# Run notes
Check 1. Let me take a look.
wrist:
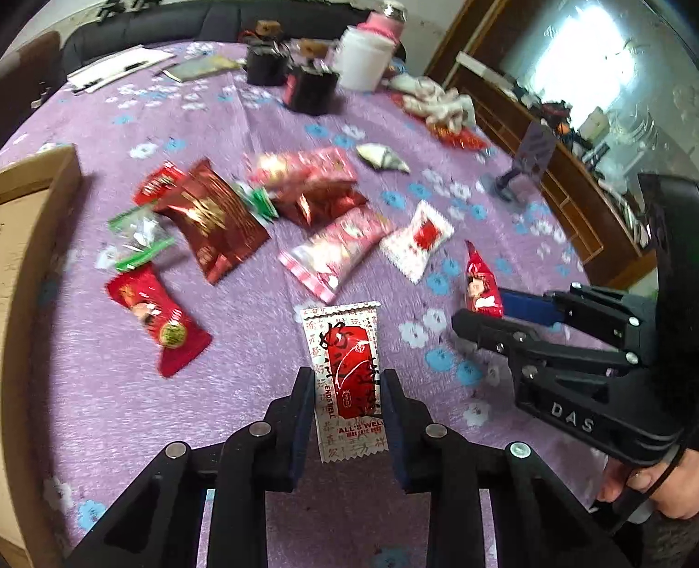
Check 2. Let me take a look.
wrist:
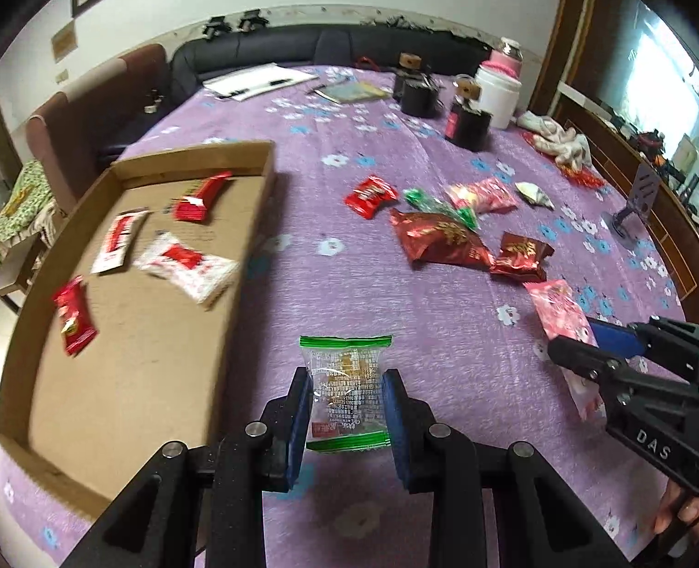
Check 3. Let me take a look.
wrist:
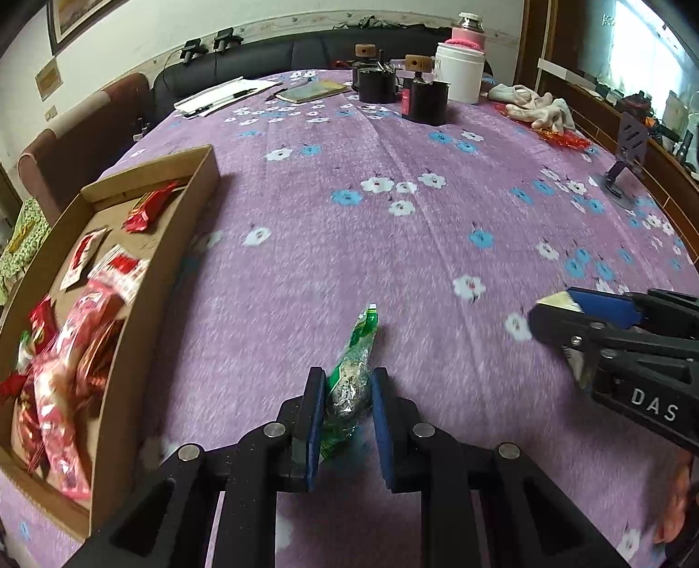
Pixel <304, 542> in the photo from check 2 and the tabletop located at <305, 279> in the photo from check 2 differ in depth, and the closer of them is pixel <304, 542> in the photo from check 2.
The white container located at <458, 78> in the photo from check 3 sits 35 cm from the camera.
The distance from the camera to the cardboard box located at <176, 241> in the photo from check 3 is 16 cm.
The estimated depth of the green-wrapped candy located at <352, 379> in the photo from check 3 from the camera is 11 cm.
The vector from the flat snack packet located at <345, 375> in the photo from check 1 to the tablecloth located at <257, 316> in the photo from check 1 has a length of 6 cm.
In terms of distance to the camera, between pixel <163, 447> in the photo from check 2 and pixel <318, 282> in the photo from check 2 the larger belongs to pixel <318, 282> in the photo from check 2.
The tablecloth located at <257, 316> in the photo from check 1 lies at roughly 15 cm from the camera.
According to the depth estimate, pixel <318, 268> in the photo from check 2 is 19 cm from the camera.
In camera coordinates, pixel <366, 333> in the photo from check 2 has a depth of 17 cm.
